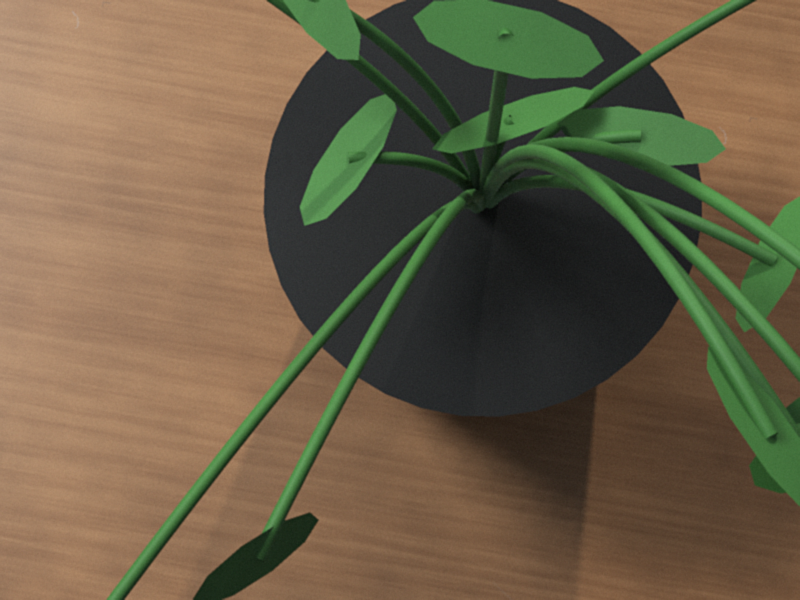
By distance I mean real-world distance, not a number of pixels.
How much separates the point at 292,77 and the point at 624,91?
0.605 ft

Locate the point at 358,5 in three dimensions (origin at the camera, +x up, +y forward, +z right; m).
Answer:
(0.117, 1.089, -0.016)

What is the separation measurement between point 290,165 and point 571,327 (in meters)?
0.11

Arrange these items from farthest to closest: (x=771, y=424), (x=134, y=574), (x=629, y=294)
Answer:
(x=629, y=294), (x=134, y=574), (x=771, y=424)

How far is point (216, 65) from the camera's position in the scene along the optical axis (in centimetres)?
108.5

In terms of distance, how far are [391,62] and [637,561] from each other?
230mm

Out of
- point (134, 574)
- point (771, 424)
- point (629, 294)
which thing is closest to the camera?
point (771, 424)

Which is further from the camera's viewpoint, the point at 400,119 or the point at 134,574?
the point at 400,119

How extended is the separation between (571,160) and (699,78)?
367 mm

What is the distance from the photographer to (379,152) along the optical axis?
0.86 m

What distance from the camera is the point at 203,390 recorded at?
106.4 centimetres

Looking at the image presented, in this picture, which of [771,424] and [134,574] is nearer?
[771,424]

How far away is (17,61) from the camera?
3.561 ft

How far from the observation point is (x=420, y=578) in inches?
41.41

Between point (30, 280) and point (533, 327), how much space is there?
0.24 metres

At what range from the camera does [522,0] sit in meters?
0.95

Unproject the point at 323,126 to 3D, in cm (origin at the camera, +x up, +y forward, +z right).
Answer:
(5.9, 94.3, -2.6)

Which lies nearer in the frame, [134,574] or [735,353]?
[735,353]

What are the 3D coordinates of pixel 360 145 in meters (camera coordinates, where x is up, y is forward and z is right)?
(0.048, 0.864, -0.012)

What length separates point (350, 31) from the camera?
0.79 m

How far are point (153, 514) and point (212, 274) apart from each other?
0.10m

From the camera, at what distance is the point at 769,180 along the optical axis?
3.535 ft

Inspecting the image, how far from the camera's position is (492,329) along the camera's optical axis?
931 mm
